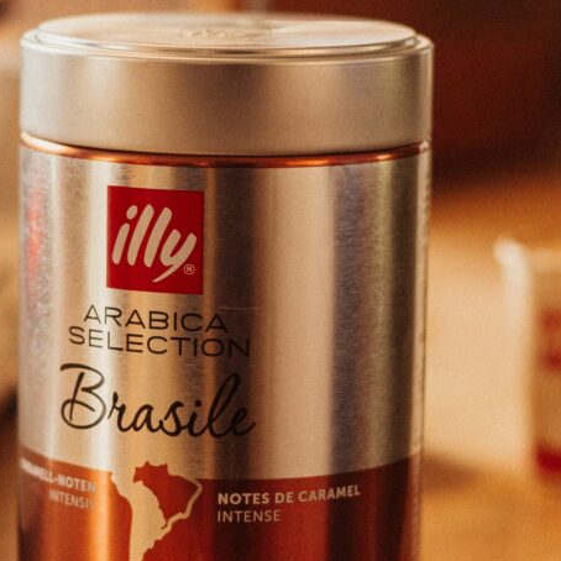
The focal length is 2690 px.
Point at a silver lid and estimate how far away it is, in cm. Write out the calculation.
Pixel: (225, 85)
Edges: (24, 82), (426, 85)
Apparent span = sqrt((426 - 24)^2 + (85 - 82)^2) = 402 px
Actual span: about 8.0 cm
Depth = focal length * actual span / apparent span = 2690 * 8.0 / 402 = 53.5 cm
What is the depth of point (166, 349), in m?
0.539
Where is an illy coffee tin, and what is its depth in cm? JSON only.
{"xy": [221, 358], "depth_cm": 53.8}
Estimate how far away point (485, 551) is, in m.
0.676
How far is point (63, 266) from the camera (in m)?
0.551
